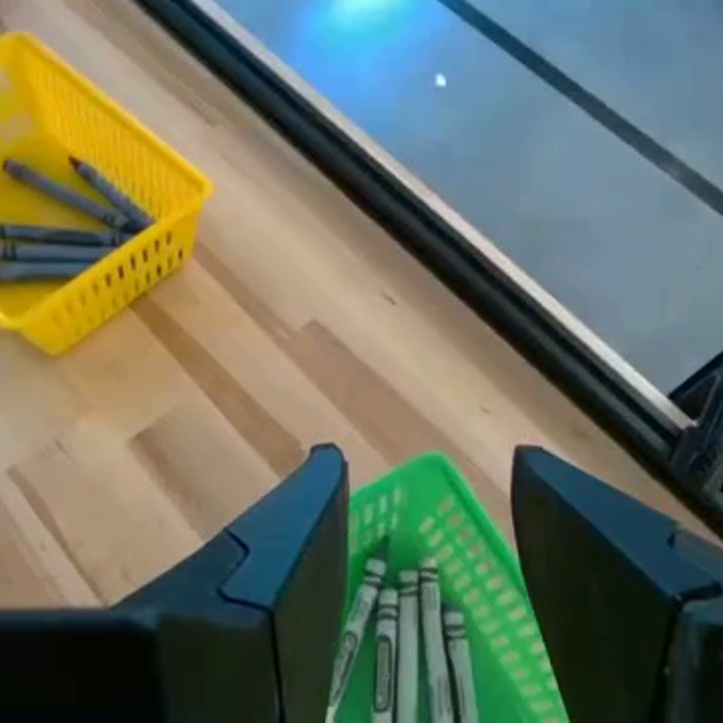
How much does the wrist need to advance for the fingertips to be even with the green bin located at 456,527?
13 cm

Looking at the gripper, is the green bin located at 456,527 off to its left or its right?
right

